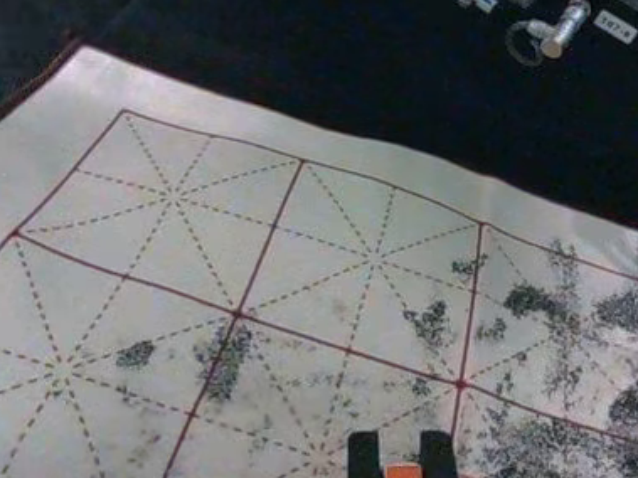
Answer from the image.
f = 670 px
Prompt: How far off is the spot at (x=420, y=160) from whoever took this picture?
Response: 14.5 inches

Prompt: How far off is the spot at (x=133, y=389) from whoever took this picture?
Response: 9.9 inches

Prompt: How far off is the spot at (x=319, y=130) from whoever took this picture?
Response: 14.5 inches

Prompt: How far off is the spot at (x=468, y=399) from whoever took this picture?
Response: 10.8 inches

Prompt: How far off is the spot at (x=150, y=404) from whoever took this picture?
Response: 9.8 inches

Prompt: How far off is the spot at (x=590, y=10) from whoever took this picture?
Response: 10.6 inches

